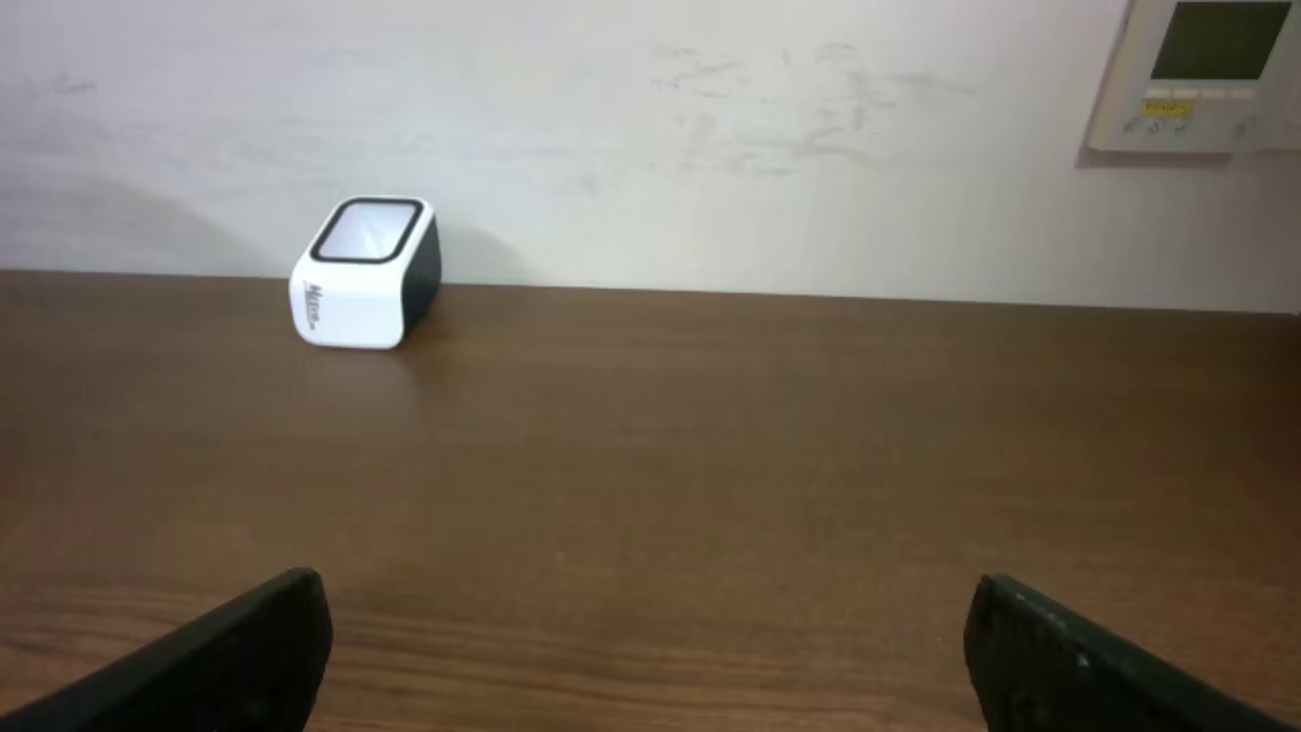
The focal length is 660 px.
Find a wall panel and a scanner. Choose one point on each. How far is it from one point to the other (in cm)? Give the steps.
Wall panel: pixel (1200, 72), depth ≈ 49.6 cm
Scanner: pixel (368, 269), depth ≈ 50.3 cm
Gap across the image ≈ 65.0 cm
Depth gap = 50.3 − 49.6 = 0.7 cm
Straight-line distance = √(gap across the image² + depth gap²) = √(65.0² + 0.7²) = 65.0 cm
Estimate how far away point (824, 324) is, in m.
0.573
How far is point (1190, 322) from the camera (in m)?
0.584
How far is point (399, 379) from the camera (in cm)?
48.6
